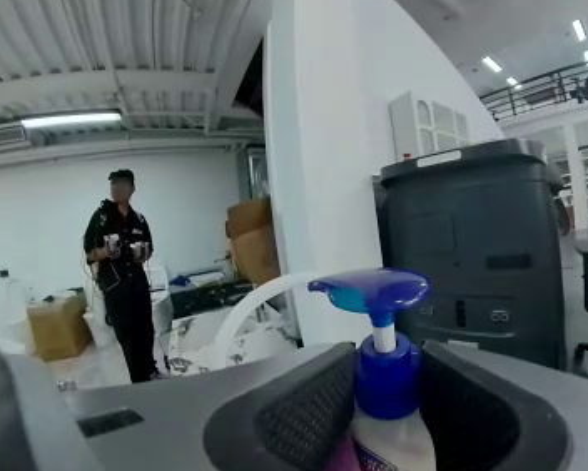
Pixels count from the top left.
In camera coordinates, the spot at column 535, row 131 has a depth of 320 cm.
The camera depth at the spot at column 279, row 289 is 26 cm.
The camera sees the spot at column 167, row 172 at a depth of 370 cm.
Judging by eye, the spot at column 580, row 149 is 256 cm from the camera.
The spot at column 403, row 328 lies at roughly 80 cm from the camera.
From the lens, the spot at column 306, row 256 is about 74 cm away.
From the viewpoint of this photo, the spot at column 323, row 227 is 71 cm away.
